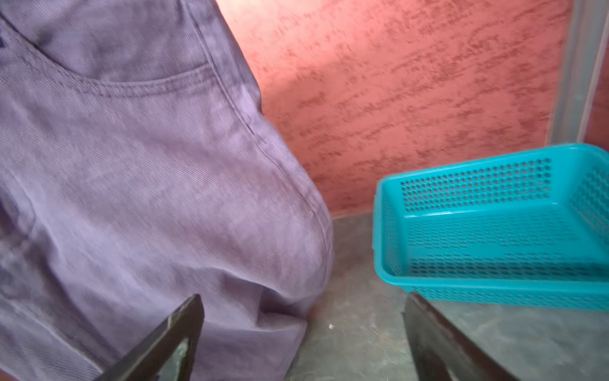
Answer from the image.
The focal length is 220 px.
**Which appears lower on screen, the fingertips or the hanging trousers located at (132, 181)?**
the fingertips

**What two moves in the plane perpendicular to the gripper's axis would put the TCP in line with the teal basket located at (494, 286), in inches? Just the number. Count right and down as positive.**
9.7, 5.5

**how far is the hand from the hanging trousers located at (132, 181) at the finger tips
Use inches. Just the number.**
6.2

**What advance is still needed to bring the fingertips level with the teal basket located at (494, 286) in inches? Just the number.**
4.8

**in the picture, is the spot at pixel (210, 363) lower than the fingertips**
yes

